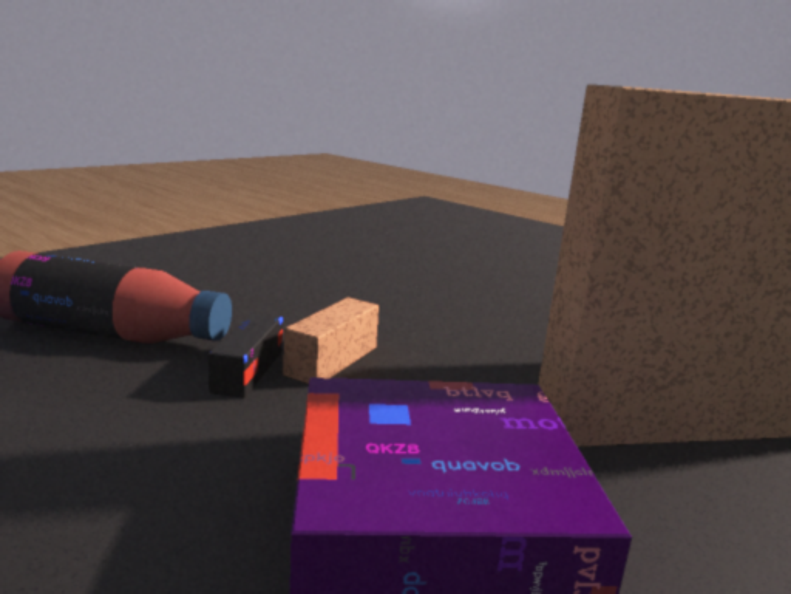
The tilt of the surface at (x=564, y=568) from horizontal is 90°.
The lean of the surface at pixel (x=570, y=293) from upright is 0°.
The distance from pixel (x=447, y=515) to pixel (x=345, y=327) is 19.1 centimeters.
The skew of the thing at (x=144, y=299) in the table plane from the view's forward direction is 79°.
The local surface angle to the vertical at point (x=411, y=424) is 90°.
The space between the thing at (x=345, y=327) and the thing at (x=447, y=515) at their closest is 6.9 centimeters.
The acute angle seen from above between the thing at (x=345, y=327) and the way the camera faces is 27°.
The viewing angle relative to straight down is 71°.
